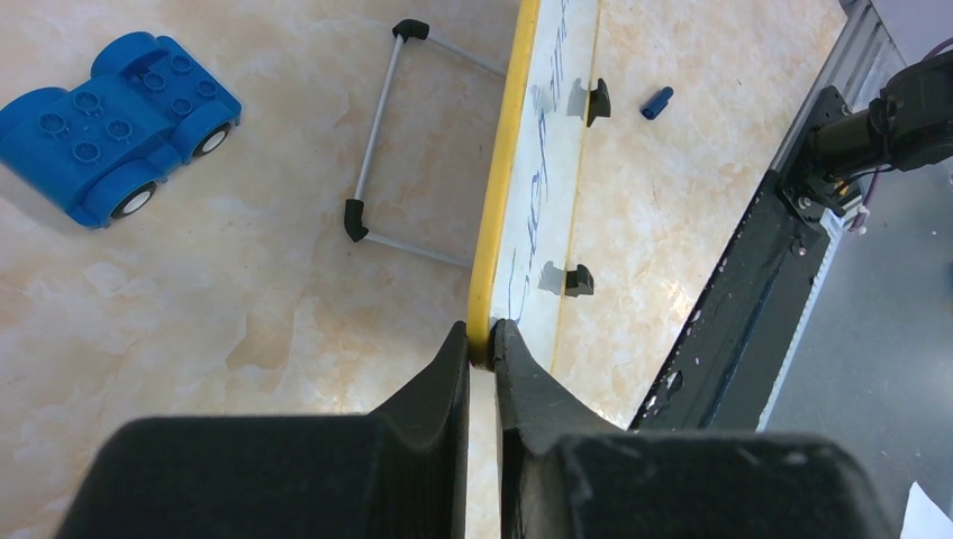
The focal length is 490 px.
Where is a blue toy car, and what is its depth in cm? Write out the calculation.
Position in the image: (97, 139)
Endpoints: (35, 186), (193, 61)
Size in pixels = √((193 − 35)² + (186 − 61)²) = 201 px
Physical size ≈ 9.3 cm
Depth = focal length × physical size ÷ size in pixels = 490 × 9.3 ÷ 201 = 22.7 cm
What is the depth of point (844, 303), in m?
0.541
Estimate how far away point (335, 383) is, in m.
0.279
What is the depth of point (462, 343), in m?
0.124
